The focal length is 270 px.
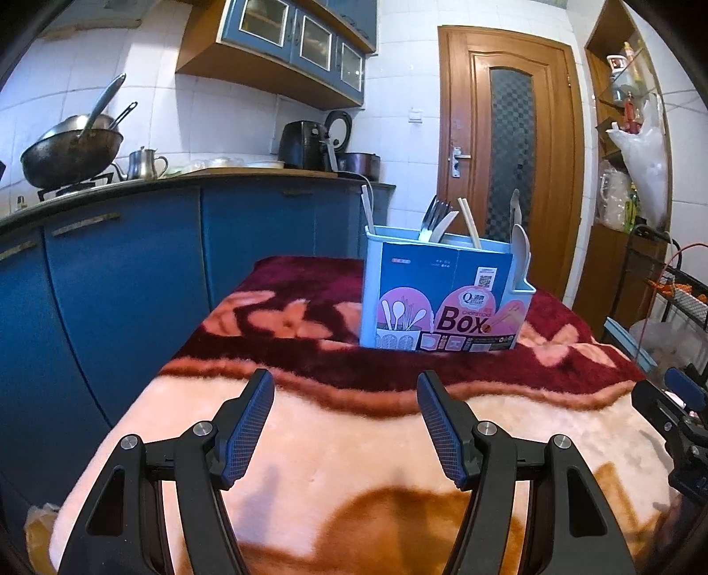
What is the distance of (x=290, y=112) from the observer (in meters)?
1.27

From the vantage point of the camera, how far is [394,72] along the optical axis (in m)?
1.22

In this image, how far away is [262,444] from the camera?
0.15 meters

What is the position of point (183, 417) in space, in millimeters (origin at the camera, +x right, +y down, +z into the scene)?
(-122, 86, 164)

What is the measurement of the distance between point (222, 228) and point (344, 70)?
4.077 feet

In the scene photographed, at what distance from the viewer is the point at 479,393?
0.20m

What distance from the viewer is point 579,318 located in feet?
1.12

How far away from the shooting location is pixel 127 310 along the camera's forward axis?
0.43m

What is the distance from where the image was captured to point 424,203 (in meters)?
1.48

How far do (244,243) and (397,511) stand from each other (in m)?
0.72

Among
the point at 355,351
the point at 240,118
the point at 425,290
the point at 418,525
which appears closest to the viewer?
the point at 418,525

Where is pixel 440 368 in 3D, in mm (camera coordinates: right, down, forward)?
(85, 61, 238)

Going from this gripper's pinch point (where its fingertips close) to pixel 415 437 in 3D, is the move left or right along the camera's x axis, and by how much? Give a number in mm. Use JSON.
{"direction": "right", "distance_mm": 46}

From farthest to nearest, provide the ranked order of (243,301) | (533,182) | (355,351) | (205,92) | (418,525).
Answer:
(533,182) → (205,92) → (243,301) → (355,351) → (418,525)

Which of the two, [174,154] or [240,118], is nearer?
[174,154]

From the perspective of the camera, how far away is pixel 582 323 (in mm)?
331

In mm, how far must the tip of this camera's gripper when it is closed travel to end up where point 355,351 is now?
129

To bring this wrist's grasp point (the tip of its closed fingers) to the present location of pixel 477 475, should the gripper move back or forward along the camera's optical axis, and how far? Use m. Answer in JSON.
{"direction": "back", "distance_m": 0.072}

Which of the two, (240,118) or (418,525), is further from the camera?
(240,118)

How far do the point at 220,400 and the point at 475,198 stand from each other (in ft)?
5.00

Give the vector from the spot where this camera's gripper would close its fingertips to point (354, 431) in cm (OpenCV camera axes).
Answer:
(0.5, 5.2, 4.0)

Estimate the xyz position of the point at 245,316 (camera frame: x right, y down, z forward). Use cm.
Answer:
(-12.8, 1.8, 32.3)

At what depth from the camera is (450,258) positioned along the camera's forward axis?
0.22 meters

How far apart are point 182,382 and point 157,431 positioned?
0.186ft

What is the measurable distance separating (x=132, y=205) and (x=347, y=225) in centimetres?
92.1

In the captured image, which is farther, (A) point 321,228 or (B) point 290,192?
(A) point 321,228

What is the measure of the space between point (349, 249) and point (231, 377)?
1103 mm
